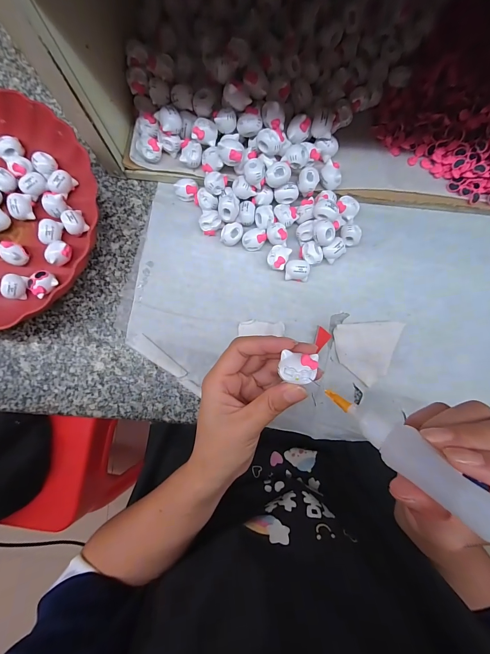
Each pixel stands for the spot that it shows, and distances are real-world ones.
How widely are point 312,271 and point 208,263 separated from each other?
115mm

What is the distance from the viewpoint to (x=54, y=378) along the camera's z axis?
30.2cm

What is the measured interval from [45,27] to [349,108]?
26.9 cm

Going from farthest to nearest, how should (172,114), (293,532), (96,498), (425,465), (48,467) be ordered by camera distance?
(96,498) → (48,467) → (172,114) → (293,532) → (425,465)

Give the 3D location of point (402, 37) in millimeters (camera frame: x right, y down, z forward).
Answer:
(172, -317, 314)

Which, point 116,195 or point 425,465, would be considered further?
point 116,195

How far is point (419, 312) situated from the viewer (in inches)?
12.29

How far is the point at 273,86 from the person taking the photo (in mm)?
280

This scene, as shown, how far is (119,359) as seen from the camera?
0.997 ft

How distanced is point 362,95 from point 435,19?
13.5cm

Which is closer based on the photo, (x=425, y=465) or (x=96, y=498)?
(x=425, y=465)

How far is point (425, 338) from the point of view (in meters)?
0.310

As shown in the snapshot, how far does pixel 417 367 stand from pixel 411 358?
1.1 cm

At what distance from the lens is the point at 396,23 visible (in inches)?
12.36

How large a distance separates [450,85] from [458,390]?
1.038ft

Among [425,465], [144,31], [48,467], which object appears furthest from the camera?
[48,467]

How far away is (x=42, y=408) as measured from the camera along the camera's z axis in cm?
29.8

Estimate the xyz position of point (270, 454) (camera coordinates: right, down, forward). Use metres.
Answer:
(0.032, 0.159, 0.357)

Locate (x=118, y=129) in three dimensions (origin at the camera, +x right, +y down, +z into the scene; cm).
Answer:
(-12.6, -19.7, 28.6)

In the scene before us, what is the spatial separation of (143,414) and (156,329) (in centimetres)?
8.9

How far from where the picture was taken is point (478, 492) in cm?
11.8

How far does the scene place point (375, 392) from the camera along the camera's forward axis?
0.301m
